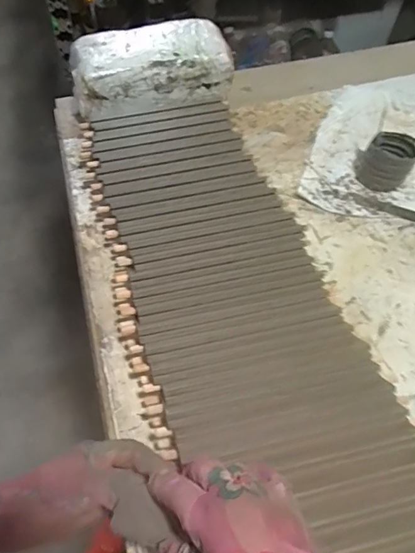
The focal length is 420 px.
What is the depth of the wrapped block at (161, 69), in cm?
67.2
